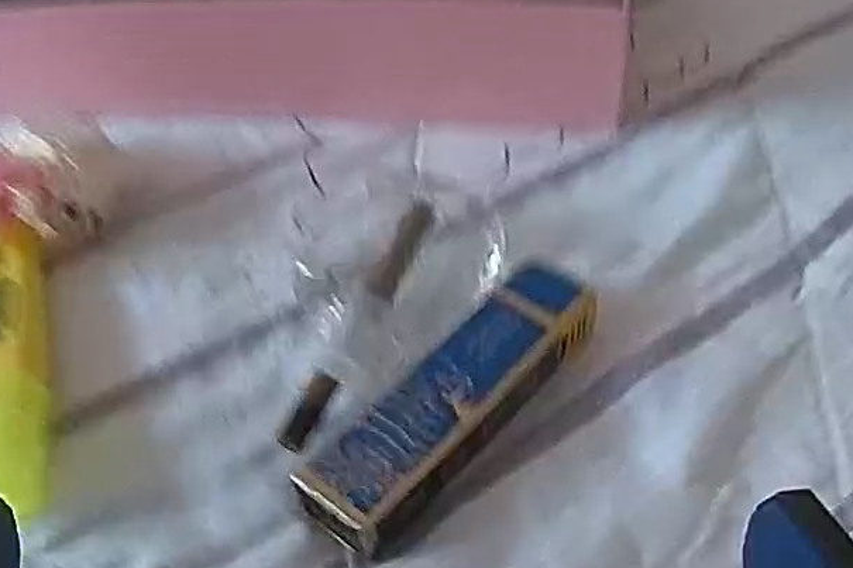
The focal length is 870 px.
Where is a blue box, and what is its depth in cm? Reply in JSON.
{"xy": [446, 408], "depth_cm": 17.6}
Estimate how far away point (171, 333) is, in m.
0.21
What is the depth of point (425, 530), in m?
0.17
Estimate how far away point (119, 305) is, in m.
0.22
